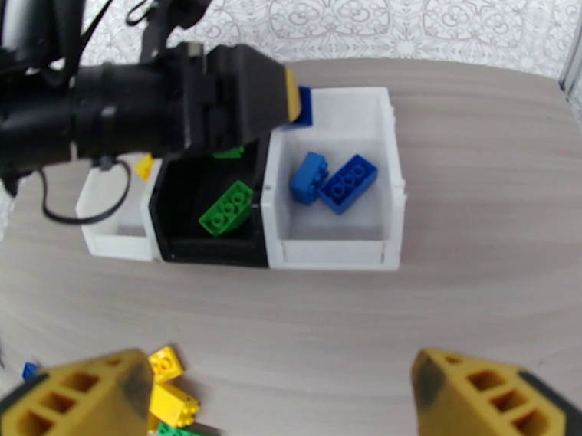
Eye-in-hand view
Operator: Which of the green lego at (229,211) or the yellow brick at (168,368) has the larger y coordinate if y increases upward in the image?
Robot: the green lego
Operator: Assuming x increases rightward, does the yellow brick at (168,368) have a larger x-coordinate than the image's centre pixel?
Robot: no
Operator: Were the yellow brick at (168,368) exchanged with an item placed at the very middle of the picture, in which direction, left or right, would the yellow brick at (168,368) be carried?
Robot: right
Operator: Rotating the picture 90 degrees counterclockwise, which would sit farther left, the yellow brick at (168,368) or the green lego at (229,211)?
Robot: the green lego
